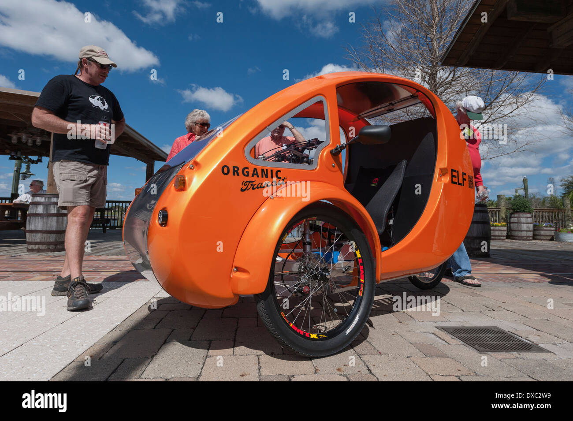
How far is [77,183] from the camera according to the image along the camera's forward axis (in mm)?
2982

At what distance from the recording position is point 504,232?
12.5m

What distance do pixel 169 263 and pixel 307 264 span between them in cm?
85

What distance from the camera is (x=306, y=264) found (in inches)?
84.3

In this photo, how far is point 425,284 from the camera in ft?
12.2

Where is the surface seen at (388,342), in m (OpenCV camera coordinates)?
(0.67, 0.87, 2.20)

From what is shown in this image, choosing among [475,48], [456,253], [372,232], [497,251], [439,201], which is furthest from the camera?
[497,251]

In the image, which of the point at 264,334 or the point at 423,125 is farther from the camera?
the point at 423,125

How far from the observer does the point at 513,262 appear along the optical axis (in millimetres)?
6258

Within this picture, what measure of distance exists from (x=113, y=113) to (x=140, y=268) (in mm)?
1967

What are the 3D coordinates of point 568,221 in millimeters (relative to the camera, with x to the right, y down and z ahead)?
(13027, 530, 15492)

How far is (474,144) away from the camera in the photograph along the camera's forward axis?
13.8 ft

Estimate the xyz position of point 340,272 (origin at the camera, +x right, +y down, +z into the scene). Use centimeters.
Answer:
(36, 42, 226)

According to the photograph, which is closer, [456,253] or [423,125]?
[423,125]

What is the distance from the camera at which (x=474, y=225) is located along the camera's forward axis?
6434 mm

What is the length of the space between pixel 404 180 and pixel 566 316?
5.85 feet

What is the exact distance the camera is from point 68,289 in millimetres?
2854

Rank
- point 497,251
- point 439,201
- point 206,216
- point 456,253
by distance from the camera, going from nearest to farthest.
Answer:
1. point 206,216
2. point 439,201
3. point 456,253
4. point 497,251

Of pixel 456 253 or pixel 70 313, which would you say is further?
pixel 456 253

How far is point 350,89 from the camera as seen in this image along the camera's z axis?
3.03 m

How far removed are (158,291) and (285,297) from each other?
6.39ft

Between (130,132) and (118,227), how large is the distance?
7657 millimetres
